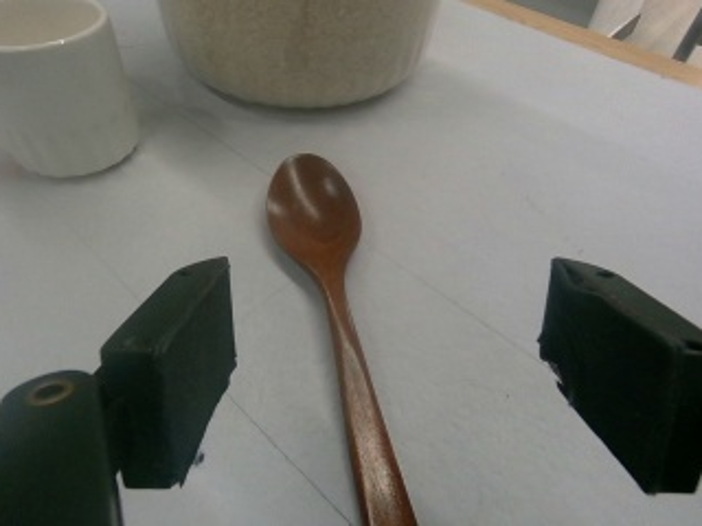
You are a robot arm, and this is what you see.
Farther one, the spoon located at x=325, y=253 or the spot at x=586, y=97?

The spot at x=586, y=97.

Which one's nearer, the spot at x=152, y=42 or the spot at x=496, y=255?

The spot at x=496, y=255.

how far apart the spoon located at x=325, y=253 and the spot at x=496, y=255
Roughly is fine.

8 centimetres.

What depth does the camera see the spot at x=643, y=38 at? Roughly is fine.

198 centimetres.

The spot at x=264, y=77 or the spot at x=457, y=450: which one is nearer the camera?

The spot at x=457, y=450.

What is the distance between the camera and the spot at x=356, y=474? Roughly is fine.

15 centimetres.

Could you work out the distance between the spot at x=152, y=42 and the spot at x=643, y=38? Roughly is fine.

226 centimetres.

